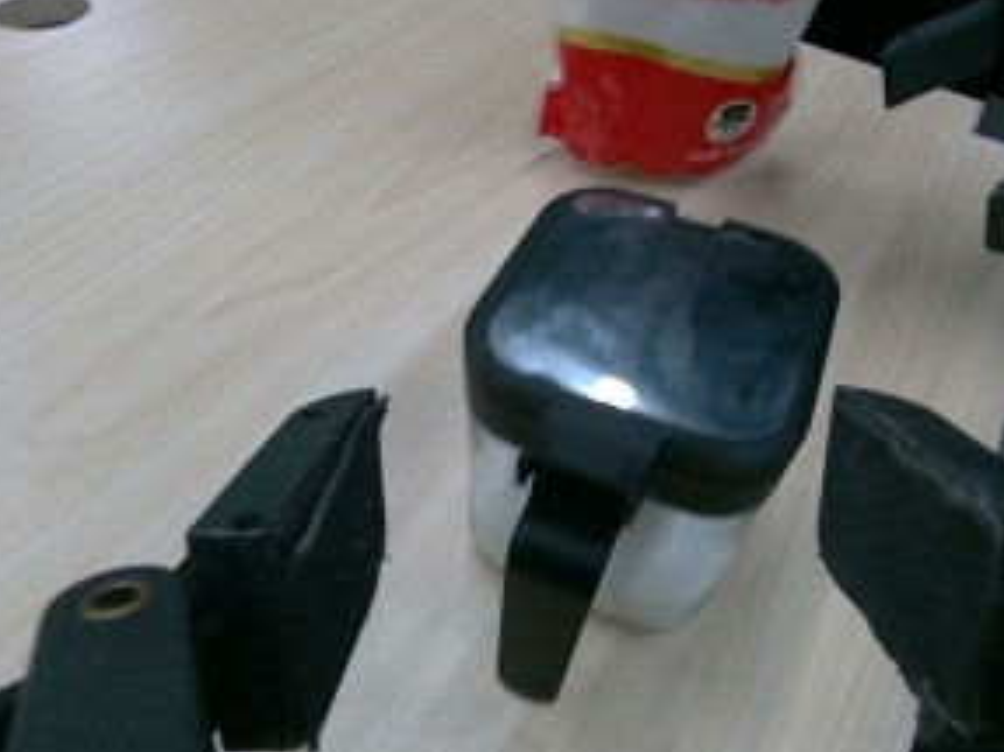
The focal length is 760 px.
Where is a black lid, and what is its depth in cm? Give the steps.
Pixel: (655, 316)
Endpoints: (493, 283), (814, 403)
Span in pixels = √((814 - 493)² + (403 - 283)²) = 343 px
True span ≈ 7.3 cm
Distance from the camera = focal length × true span / span in pixels = 760 × 7.3 / 343 = 16.2 cm
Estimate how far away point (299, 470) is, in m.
0.079
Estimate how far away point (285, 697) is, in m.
0.072
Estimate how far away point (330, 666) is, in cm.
8.1
